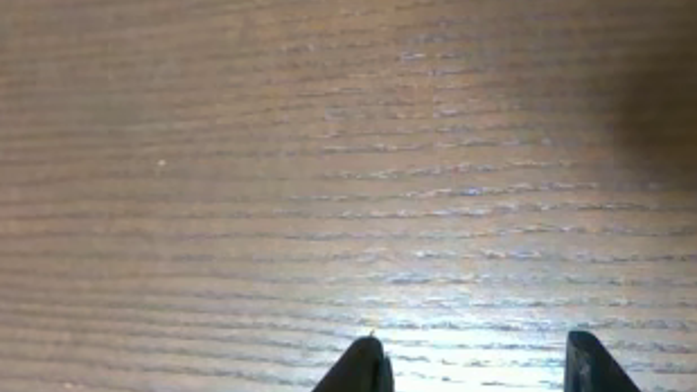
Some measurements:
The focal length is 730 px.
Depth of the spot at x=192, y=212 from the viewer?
207 mm

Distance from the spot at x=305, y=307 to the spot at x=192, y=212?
41 mm

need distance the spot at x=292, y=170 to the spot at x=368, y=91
29 mm

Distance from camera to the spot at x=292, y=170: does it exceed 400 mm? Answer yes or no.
No

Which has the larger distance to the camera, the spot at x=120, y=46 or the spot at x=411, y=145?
The spot at x=120, y=46

